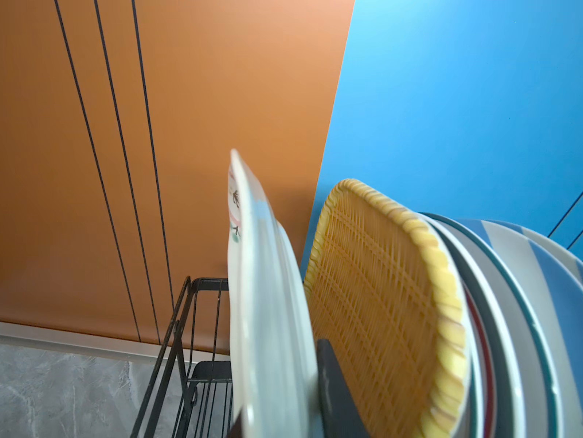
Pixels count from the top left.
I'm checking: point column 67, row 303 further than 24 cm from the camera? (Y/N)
Y
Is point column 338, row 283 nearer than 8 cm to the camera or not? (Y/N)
N
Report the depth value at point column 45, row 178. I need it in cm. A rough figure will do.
33 cm
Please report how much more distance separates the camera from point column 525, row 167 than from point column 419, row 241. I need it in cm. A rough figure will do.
16 cm
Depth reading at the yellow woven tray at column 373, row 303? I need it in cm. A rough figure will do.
16 cm
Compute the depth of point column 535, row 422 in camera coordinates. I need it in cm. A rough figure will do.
11 cm
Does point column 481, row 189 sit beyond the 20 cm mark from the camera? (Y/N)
Y
